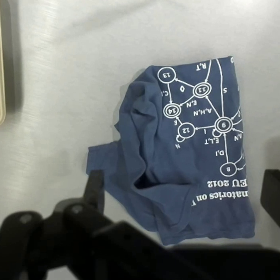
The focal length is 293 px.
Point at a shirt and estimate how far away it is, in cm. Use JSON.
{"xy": [164, 156], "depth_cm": 48.0}
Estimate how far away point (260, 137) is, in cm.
51.3
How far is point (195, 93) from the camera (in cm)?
45.4
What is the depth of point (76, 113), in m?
0.505
